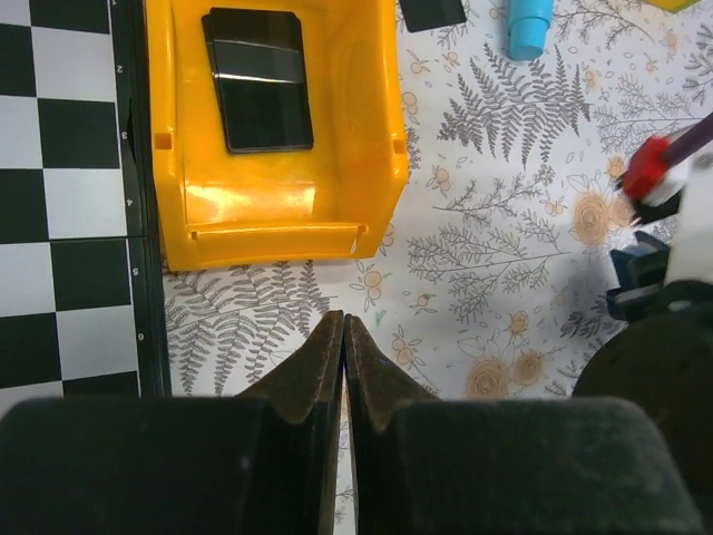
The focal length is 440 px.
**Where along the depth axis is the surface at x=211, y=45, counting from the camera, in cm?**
25.9 centimeters

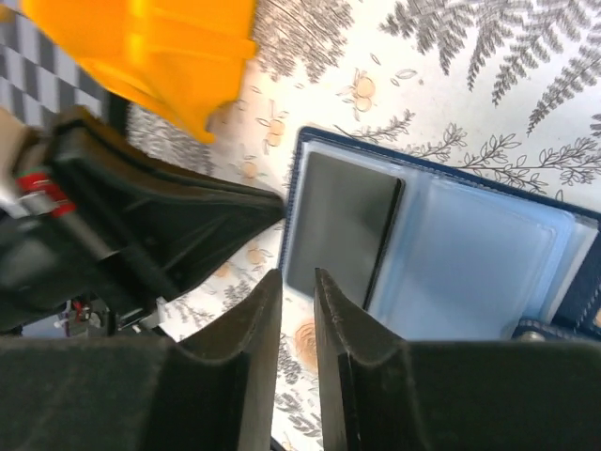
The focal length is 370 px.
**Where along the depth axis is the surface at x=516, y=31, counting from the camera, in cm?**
14.5 centimeters

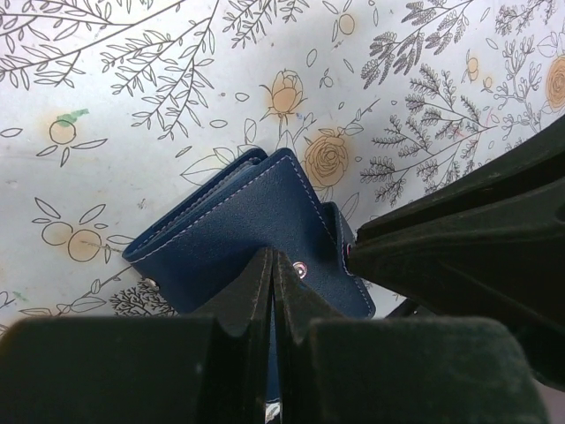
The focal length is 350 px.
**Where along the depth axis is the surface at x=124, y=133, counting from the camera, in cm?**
12.9 centimeters

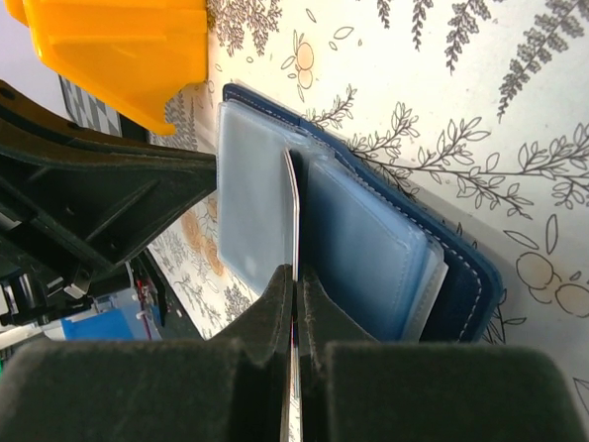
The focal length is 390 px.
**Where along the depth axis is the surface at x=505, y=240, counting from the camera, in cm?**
9.9 centimeters

